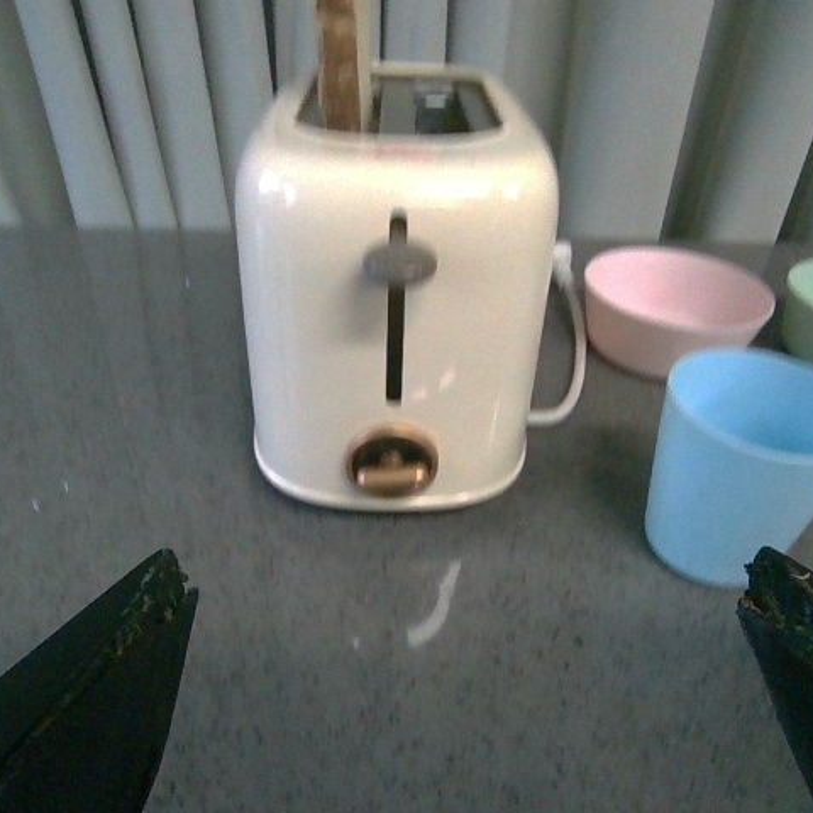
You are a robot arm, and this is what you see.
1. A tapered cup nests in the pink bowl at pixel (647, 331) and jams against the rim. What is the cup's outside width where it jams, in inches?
4
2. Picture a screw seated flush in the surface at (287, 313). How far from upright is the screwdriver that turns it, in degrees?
87
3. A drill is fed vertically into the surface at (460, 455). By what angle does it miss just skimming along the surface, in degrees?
1
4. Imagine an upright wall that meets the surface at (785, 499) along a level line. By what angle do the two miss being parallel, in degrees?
7
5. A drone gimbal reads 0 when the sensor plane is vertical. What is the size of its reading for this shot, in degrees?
35
